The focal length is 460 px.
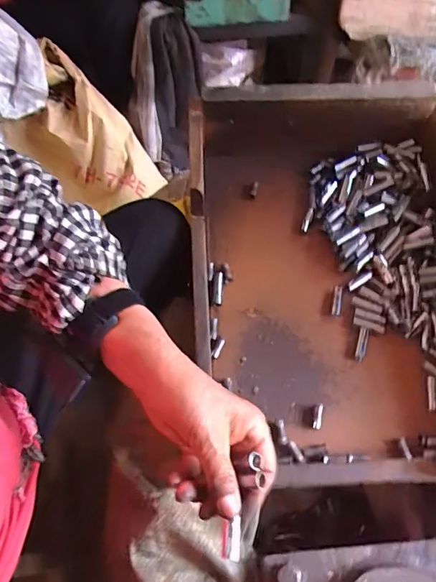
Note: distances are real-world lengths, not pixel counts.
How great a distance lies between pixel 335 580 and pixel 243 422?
0.18 m

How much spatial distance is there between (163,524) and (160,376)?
0.548ft

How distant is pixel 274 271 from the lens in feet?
1.91

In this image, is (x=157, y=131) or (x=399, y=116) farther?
(x=157, y=131)

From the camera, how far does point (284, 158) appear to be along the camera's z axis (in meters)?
0.64

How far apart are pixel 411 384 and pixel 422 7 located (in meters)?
0.78

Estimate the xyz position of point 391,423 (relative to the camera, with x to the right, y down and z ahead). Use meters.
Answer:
(0.188, 0.143, 0.495)

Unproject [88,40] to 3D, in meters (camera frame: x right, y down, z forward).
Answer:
(-0.276, -0.532, 0.977)

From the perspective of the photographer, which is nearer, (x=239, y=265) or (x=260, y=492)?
(x=260, y=492)

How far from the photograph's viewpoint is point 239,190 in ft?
2.08

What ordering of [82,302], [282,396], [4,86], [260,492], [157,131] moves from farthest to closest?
[157,131] > [4,86] > [282,396] > [82,302] > [260,492]

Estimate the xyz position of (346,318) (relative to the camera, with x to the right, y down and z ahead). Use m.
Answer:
(0.153, 0.033, 0.547)

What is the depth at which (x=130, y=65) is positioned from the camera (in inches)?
39.55

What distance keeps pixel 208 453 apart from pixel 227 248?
1.069ft

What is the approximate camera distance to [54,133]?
2.645 ft

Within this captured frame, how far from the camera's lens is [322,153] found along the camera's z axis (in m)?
0.64

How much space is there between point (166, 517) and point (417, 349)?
0.33m

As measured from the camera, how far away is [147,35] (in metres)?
0.93

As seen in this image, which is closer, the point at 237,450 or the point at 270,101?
the point at 237,450

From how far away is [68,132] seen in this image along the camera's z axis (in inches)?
32.19

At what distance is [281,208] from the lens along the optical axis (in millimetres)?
620

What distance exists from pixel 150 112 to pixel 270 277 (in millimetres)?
654

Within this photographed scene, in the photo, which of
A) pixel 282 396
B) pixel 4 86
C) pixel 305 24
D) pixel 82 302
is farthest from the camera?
pixel 305 24
